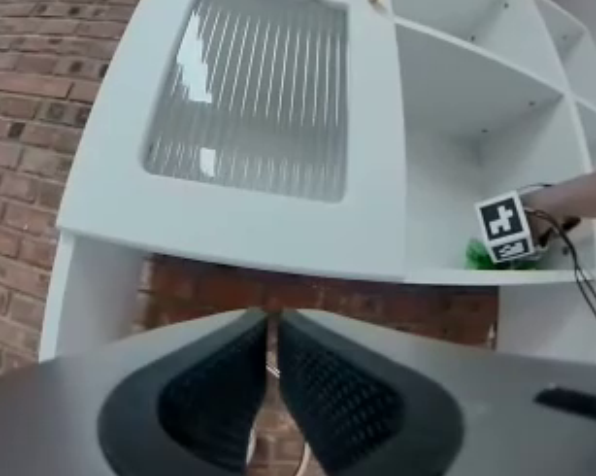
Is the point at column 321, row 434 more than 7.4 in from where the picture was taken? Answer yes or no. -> No.
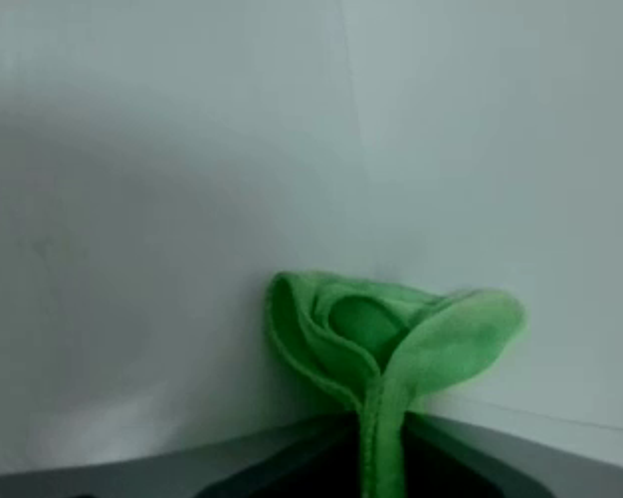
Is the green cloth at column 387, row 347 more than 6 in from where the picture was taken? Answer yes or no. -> No.
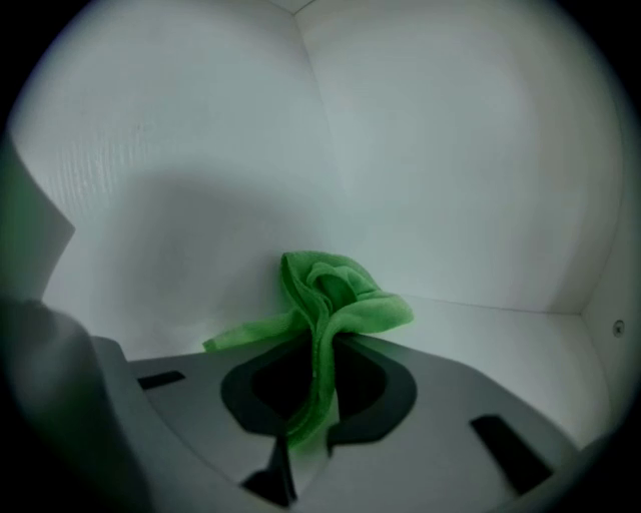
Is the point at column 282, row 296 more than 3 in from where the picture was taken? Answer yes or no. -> Yes.
